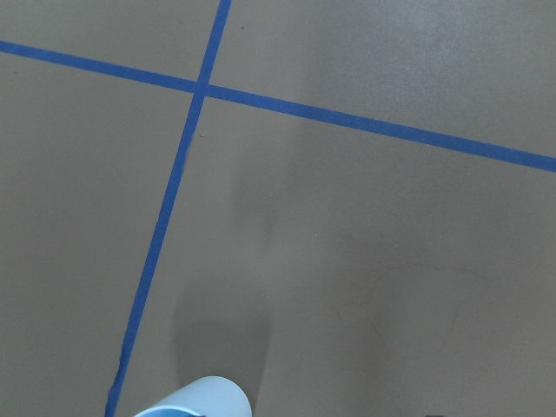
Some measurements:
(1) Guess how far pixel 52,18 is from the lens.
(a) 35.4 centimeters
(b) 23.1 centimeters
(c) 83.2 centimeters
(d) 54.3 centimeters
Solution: a
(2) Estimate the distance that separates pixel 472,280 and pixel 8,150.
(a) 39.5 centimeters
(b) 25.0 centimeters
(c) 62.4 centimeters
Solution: a
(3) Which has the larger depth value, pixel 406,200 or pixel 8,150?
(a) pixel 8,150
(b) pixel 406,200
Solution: a
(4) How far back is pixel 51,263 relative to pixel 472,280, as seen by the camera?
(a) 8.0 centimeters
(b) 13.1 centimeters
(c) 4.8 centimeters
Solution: c
